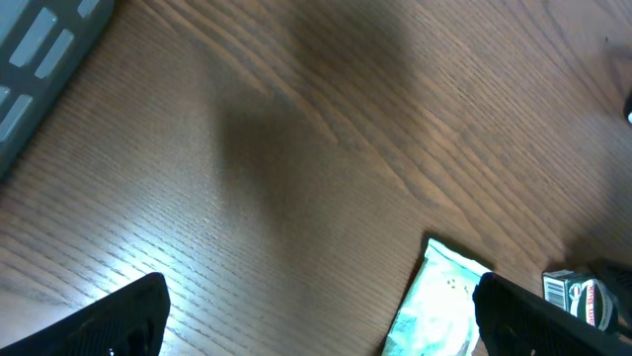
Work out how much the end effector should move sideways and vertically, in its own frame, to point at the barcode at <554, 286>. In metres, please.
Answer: It's 0.225 metres right and 0.152 metres down in the gripper's frame.
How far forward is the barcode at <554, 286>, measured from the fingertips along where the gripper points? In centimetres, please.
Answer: Still 15.6 centimetres.
